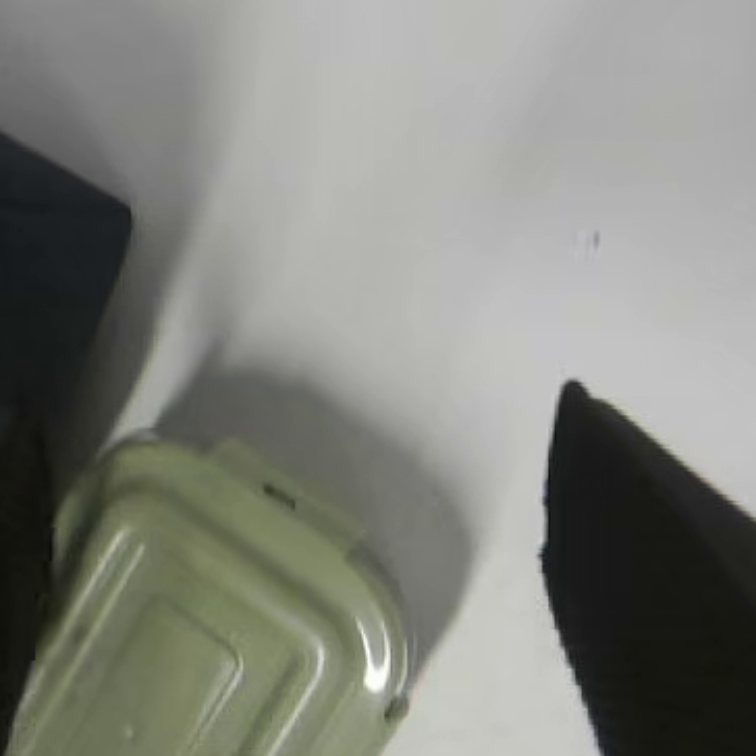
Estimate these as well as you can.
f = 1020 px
The lunch box located at x=198, y=646 sits on which side of the fingers, left or right? Left.
Does the TCP fall short of the lunch box located at x=198, y=646 after 13 centimetres along its heading? Reply YES or NO. NO.
